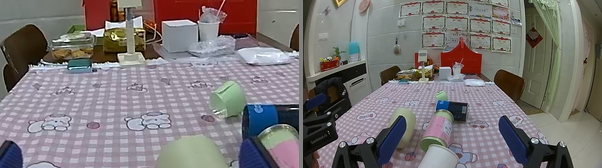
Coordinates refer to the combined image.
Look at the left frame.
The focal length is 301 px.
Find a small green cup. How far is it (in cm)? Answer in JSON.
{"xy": [226, 100], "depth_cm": 48.5}
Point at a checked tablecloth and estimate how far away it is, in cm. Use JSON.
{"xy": [78, 105], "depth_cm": 59.0}
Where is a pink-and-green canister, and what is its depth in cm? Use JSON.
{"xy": [292, 156], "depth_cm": 27.7}
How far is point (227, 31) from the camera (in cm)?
115.0
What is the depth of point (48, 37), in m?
1.35
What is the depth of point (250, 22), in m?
1.14
